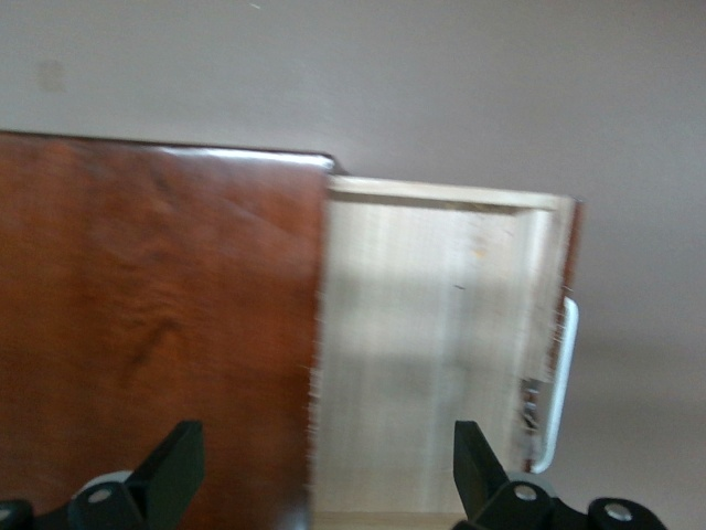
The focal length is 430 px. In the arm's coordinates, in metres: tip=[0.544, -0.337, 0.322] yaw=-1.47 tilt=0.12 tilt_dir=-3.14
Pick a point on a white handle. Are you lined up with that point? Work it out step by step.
White handle: pixel (543, 463)
Going straight down, the gripper lands at: (347, 290)
Gap right in the picture ≈ 0.166 m
Gap up in the picture ≈ -0.147 m
Picture right, in the arm's axes = (cos(yaw), sin(yaw)) = (cos(-1.47), sin(-1.47)) = (0.101, -0.995)
Picture up, in the arm's axes = (-sin(yaw), cos(yaw)) = (0.995, 0.101)
Move = gap right × picture right + gap up × picture up = 0.166 × (0.101, -0.995) + (-0.147) × (0.995, 0.101) = (-0.129, -0.180) m
New position = tip + move = (0.544, -0.337) + (-0.129, -0.180) = (0.415, -0.517) m
Length of the move = √((-0.129)² + (-0.180)²) = 0.221 m
Lined up (within 0.02 m)? 0.221 ≥ 0.02, so no
